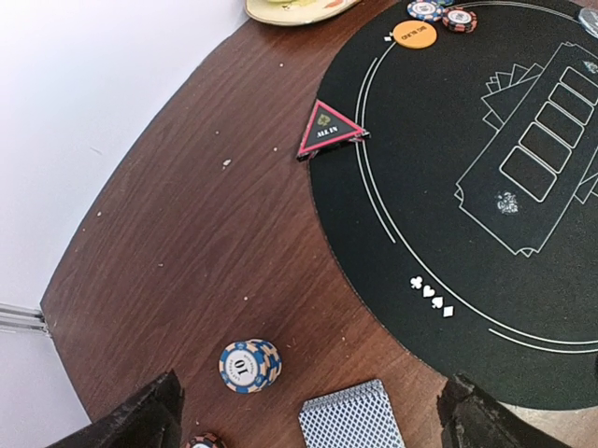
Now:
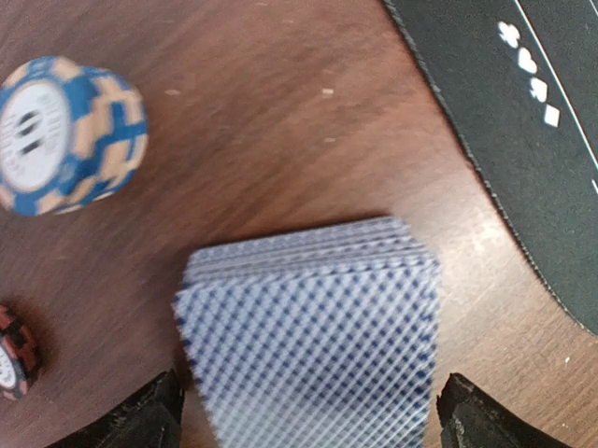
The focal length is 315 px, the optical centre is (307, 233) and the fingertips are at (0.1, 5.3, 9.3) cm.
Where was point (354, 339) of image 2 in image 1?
[365, 427]
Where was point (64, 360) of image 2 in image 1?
out of view
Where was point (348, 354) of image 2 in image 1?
[364, 433]
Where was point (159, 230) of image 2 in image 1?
[290, 395]
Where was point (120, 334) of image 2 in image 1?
[275, 438]
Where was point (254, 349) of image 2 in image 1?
[330, 434]
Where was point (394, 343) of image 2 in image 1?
[381, 427]
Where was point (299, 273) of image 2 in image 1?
[342, 402]
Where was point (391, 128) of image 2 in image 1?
[369, 346]
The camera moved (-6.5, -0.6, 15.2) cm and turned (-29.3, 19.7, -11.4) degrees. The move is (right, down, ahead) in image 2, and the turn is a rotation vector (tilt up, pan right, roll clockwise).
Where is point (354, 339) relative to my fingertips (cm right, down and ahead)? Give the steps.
Match in image 1: (365, 427)
Lens distortion: large, but it has little effect on this depth
With the camera's turn undone = (365, 427) rotated by (29.3, -19.7, 11.4) degrees = (234, 243)
Parallax in x = 234 - 354 = -120 px
Pixels from centre = 234 - 307 = -73 px
Depth = (focal length * move right - pixels from centre * move ahead) / parallax = (315 * (-6.5) - (-73) * 15.2) / (-120) = (-2047.5 - (-1109.6)) / (-120) = -937.9 / (-120) = 7.8 cm
Right of the camera = (x - centre x) * depth / focal length = (354 - 307) * 7.8 / 315 = 1.2 cm
Down from the camera = (y - centre y) * depth / focal length = (339 - 233) * 7.8 / 315 = 2.6 cm
Offset = (right, down, depth) - fingertips = (1.2, 2.6, 7.8) - (0.1, 5.3, 9.3) = (1.1, -2.7, -1.5) cm
Would closing now pinch that exact spot? no
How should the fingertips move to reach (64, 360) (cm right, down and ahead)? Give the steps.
Match in image 1: out of view, so can't triangulate
Estimated depth ~ 9.5 cm
Right of the camera ~ -9.9 cm
Down from the camera ~ 5.2 cm
Offset = (right, down, depth) - fingertips = (-9.9, 5.2, 9.5) - (0.1, 5.3, 9.3) = (-10.0, -0.1, 0.2) cm
Would closing now pinch that exact spot? no
